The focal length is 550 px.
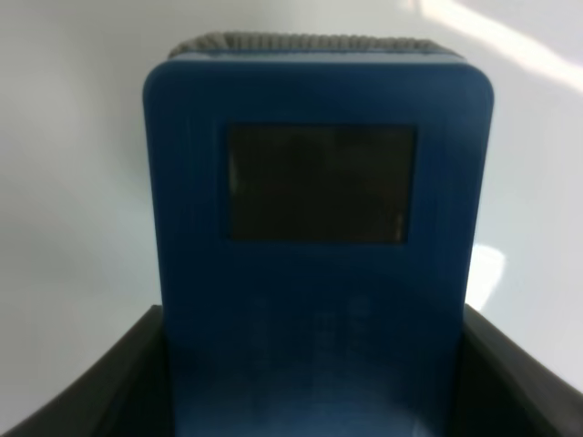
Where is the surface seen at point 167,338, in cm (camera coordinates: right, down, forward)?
(-2.3, 2.1, 10.0)

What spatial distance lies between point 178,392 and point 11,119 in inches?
5.26

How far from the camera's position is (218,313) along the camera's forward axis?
0.098 m

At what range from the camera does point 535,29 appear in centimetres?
19.0

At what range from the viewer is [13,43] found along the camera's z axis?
18.4 centimetres

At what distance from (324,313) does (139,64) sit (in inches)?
5.02

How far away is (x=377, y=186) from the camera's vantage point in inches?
3.57

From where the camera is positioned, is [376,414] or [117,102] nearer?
[376,414]

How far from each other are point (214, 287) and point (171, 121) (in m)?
0.029

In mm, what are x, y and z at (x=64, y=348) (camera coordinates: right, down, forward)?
(-89, 50, 218)

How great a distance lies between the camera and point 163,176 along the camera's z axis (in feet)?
0.294

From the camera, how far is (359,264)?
9.5cm

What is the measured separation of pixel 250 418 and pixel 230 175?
47 millimetres

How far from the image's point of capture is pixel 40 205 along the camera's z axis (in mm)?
201

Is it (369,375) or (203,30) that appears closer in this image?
(369,375)

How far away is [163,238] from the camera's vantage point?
93 millimetres

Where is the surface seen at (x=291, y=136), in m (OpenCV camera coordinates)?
(0.000, -0.013, 0.088)

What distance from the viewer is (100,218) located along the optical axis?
0.203 metres

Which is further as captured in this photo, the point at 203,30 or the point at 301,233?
the point at 203,30

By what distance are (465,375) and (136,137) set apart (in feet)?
0.460

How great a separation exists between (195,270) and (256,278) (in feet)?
0.034
